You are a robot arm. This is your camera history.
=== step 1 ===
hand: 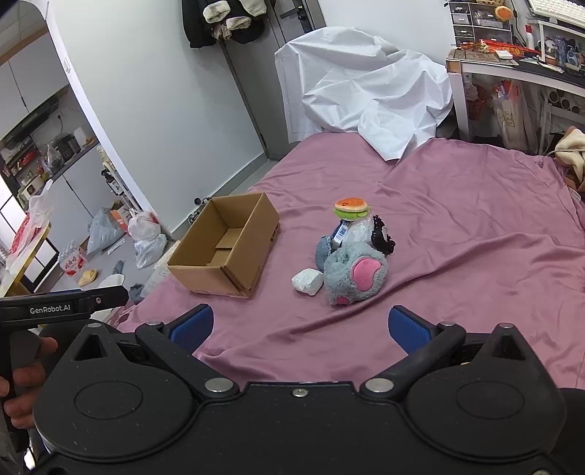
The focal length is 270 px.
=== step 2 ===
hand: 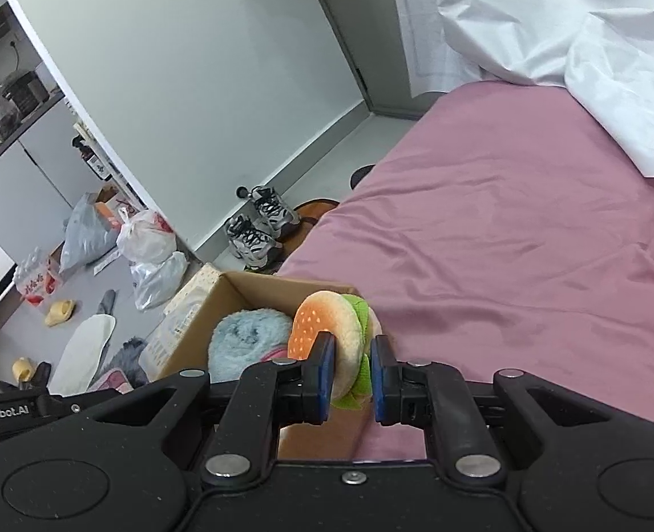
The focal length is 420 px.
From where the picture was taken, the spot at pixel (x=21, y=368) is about 151 cm away.
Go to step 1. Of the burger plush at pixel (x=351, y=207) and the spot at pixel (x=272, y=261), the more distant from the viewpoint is the spot at pixel (x=272, y=261).
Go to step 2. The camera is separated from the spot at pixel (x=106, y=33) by 100 cm.
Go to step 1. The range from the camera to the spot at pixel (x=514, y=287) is 32 cm.
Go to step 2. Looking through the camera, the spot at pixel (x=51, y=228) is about 211 cm away.
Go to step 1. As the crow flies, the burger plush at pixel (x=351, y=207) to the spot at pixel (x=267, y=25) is 136 cm.
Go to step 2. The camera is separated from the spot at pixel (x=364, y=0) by 126 cm.
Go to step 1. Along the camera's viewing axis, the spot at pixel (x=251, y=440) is 4 cm out.
